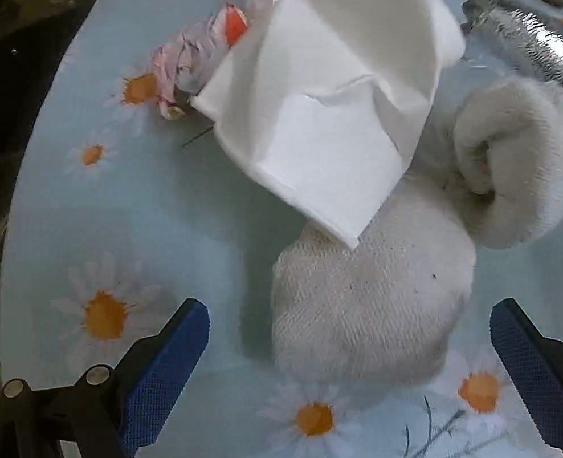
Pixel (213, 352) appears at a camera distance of 14.2 cm.
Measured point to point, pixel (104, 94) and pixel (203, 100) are 12.7 cm apart.
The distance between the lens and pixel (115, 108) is 19.1 cm.
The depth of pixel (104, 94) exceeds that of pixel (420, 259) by 8.6 cm.
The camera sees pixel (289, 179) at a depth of 9.4 cm.
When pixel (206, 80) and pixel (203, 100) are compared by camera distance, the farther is pixel (206, 80).
